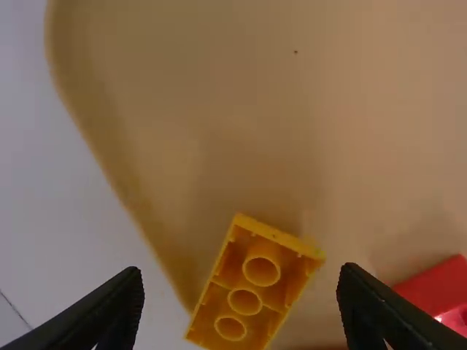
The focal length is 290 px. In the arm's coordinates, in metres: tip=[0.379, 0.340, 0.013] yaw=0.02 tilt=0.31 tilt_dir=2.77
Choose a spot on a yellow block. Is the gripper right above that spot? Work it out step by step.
Yellow block: at (245, 288)
Where the gripper would land: (246, 269)
Offset right in the picture ≈ 0.000 m
Offset up in the picture ≈ -0.008 m
Picture right, in the arm's axes = (cos(yaw), sin(yaw)) = (cos(0.02), sin(0.02)) = (1.000, 0.020)
Picture up, in the arm's axes = (-sin(yaw), cos(yaw)) = (-0.020, 1.000)
Move = offset right × picture right + offset up × picture up = 0.000 × (1.000, 0.020) + (-0.008) × (-0.020, 1.000) = (0.000, -0.008) m
Goal = tip + move = (0.379, 0.340) + (0.000, -0.008) = (0.379, 0.332) m
Length of the move = √(0.000² + (-0.008)²) = 0.008 m
Lined up (within 0.02 m)? 0.008 < 0.02, so yes
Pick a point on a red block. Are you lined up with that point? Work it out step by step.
Red block: at (441, 292)
Where the gripper would land: (246, 269)
Offset right in the picture ≈ 0.067 m
Offset up in the picture ≈ -0.007 m
Picture right, in the arm's axes = (cos(yaw), sin(yaw)) = (cos(0.02), sin(0.02)) = (1.000, 0.020)
Picture up, in the arm's axes = (-sin(yaw), cos(yaw)) = (-0.020, 1.000)
Move = offset right × picture right + offset up × picture up = 0.067 × (1.000, 0.020) + (-0.007) × (-0.020, 1.000) = (0.067, -0.006) m
Goal = tip + move = (0.379, 0.340) + (0.067, -0.006) = (0.446, 0.334) m
Length of the move = √(0.067² + (-0.006)²) = 0.067 m
Lined up (within 0.02 m)? 0.067 ≥ 0.02, so no
